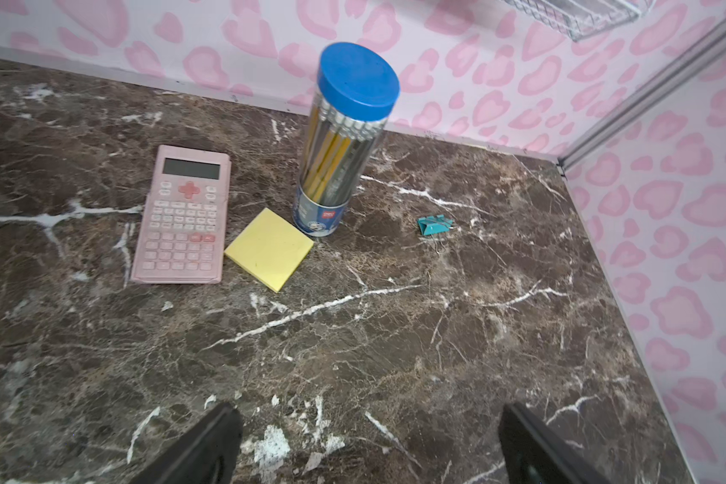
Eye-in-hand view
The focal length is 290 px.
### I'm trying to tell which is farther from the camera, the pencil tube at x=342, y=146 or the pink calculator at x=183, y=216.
the pink calculator

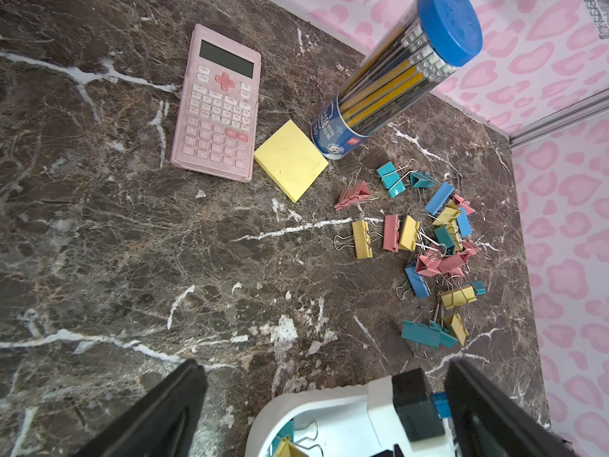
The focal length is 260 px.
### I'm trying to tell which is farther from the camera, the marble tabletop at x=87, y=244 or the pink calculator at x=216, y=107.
the pink calculator

